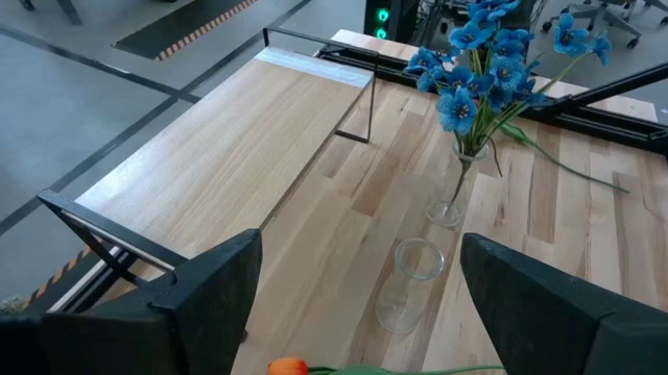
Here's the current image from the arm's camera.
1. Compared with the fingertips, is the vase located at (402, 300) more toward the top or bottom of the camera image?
Bottom
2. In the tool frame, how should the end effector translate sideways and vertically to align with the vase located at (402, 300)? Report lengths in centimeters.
Right 8 cm, then down 23 cm
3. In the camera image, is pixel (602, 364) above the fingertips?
No
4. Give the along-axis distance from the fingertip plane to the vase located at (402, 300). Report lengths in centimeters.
27 cm
